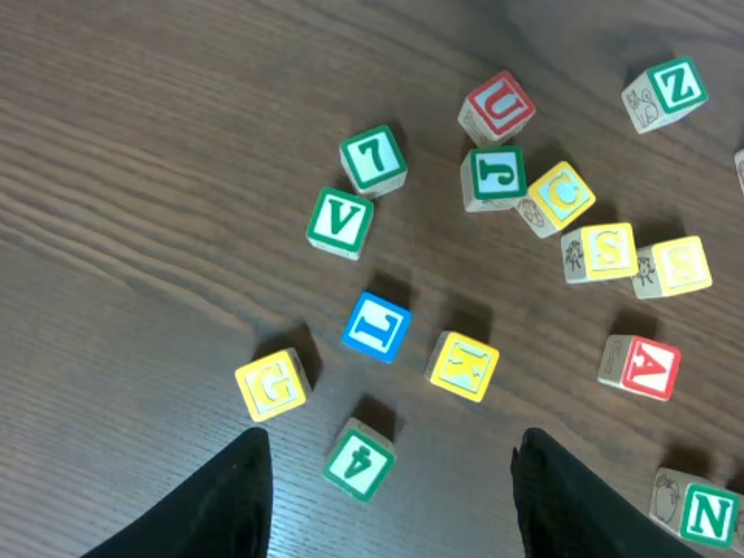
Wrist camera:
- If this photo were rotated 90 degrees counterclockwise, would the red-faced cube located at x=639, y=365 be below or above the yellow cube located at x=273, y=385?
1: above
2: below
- 1
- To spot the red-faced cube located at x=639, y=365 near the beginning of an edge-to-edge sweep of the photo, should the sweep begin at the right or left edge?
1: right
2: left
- 1
